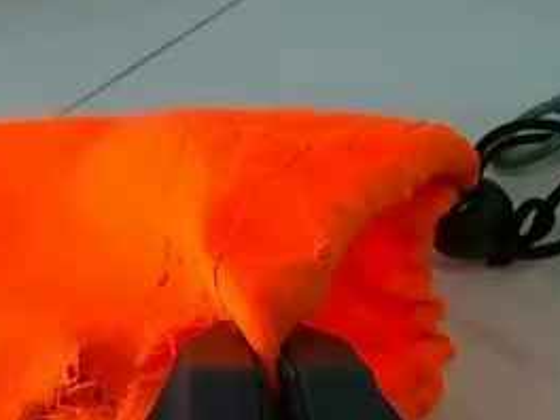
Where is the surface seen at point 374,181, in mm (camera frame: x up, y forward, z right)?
(4, 123, 13)

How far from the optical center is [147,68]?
11.17 inches

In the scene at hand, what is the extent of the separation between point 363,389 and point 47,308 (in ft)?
0.22

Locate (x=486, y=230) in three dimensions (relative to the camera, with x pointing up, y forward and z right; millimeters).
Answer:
(-4, 178, 42)

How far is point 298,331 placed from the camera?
0.295ft

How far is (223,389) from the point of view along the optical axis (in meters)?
0.08

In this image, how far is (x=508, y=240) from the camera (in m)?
0.18

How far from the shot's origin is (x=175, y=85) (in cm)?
27.0

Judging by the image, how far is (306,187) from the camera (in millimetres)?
114

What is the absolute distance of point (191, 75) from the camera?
0.27 metres

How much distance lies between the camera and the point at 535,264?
181 mm

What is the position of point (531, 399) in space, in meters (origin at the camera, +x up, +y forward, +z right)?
(-0.034, 0.154, 0.045)

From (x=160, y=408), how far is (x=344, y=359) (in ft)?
0.06

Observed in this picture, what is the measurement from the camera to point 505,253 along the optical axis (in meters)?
0.18
